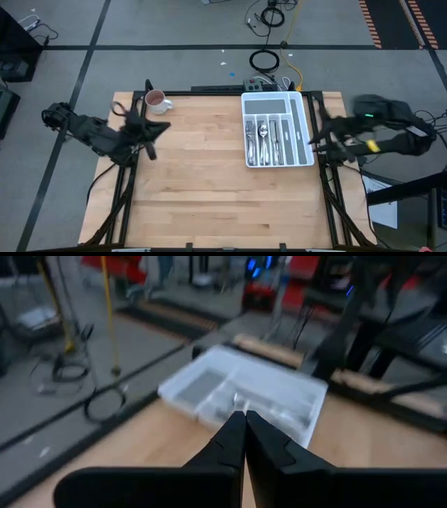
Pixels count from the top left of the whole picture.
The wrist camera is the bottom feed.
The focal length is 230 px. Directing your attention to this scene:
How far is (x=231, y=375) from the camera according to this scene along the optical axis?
66.8 centimetres

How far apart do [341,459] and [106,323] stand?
3.156 meters

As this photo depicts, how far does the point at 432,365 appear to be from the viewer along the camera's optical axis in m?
0.857

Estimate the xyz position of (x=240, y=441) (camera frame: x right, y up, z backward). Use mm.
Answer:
(5, -19, -74)

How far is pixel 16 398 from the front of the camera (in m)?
1.808

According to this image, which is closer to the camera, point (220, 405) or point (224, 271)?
point (220, 405)

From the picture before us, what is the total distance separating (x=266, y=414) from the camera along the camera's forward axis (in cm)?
57.5

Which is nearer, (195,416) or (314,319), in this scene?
(195,416)

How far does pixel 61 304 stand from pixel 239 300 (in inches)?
99.53

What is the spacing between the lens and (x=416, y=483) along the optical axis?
35mm

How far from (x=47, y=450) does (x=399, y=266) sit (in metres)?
1.901

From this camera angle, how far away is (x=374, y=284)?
1.303 ft

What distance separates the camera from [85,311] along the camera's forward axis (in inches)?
125.24

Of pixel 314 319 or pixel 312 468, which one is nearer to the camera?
pixel 312 468

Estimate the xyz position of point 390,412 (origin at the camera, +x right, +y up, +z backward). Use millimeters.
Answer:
(477, -82, -648)

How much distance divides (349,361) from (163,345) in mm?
1999

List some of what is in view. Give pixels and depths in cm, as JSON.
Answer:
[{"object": "tray", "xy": [279, 385], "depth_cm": 68.4}]

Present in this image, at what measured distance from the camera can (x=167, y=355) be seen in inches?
93.55
